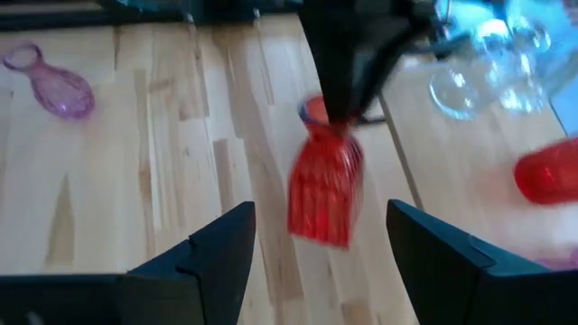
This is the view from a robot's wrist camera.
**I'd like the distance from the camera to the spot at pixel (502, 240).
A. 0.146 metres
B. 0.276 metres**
B. 0.276 metres

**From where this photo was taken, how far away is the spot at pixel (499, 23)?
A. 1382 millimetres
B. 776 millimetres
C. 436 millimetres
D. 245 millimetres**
D. 245 millimetres

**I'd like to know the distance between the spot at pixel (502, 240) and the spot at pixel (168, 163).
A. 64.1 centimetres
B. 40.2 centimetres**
B. 40.2 centimetres

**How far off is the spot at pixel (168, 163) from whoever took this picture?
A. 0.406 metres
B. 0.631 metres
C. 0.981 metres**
A. 0.406 metres

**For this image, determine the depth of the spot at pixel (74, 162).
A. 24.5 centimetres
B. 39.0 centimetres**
B. 39.0 centimetres

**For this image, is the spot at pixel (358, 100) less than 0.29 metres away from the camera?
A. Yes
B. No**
A. Yes

